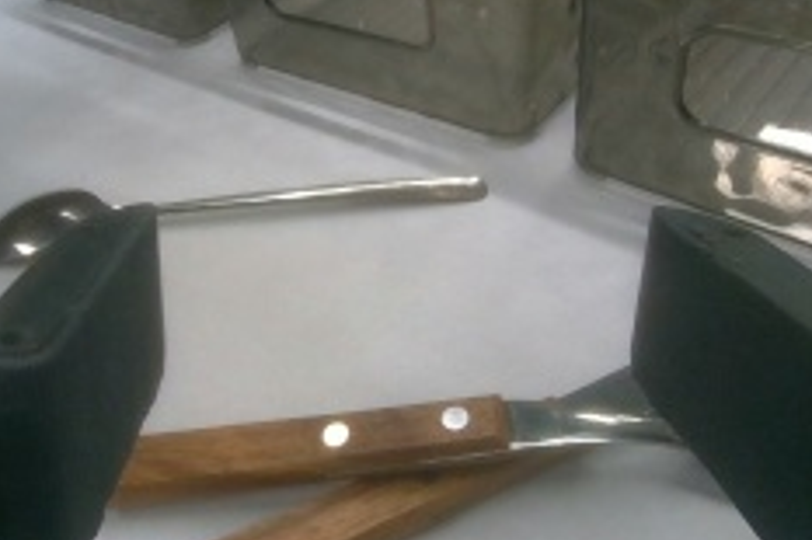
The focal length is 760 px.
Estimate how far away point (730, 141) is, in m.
0.209
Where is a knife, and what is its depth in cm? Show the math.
Pixel: (472, 430)
Endpoints: (386, 409), (394, 471)
Apparent span = sqrt((394 - 386)**2 + (471 - 409)**2) = 63 px
Real span ~ 1.3 cm
Distance from the camera = focal length * real span / apparent span = 760 * 1.3 / 63 = 15.7 cm
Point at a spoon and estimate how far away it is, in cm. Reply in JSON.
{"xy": [29, 228], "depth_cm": 27.8}
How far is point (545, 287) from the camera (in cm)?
21.9
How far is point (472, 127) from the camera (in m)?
0.278
